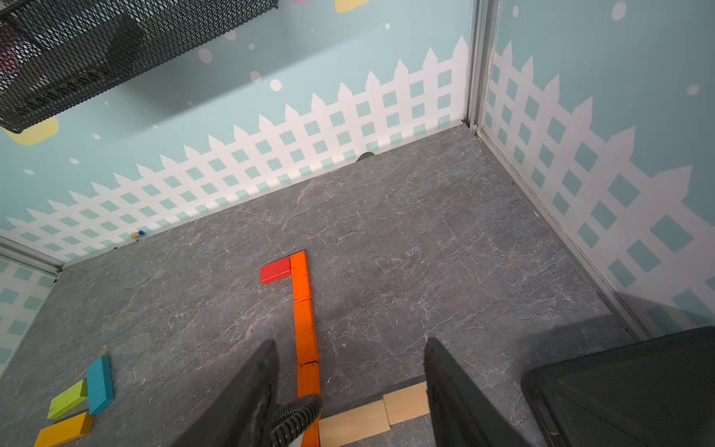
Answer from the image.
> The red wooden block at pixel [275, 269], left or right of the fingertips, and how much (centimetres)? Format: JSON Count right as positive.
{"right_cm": -14.9}
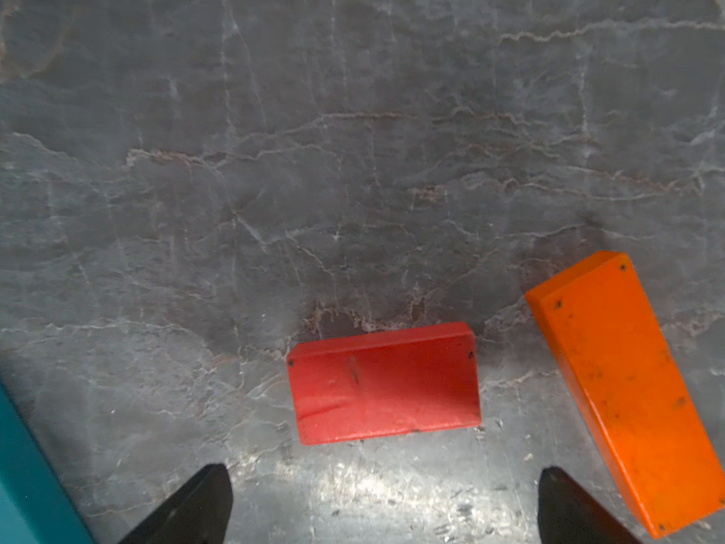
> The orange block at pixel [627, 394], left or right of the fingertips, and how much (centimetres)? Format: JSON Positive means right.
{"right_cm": 7.9}
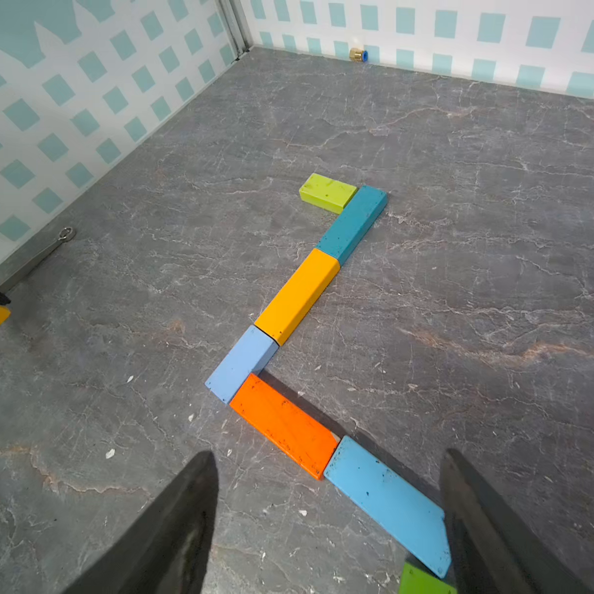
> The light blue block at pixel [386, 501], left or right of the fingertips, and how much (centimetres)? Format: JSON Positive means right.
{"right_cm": 3.5}
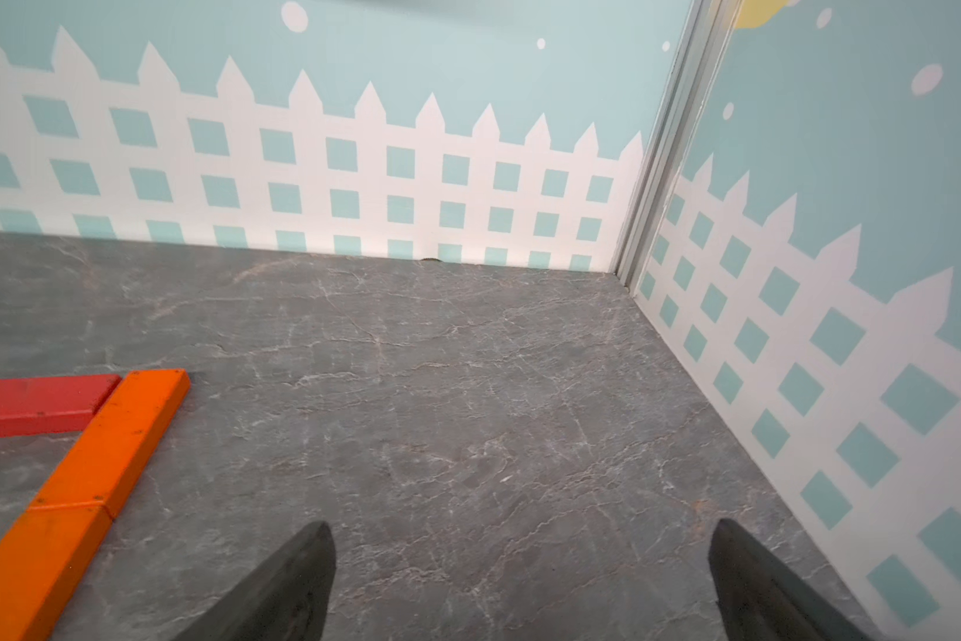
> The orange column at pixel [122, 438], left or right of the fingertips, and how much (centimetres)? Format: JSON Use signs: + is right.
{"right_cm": -21.3}
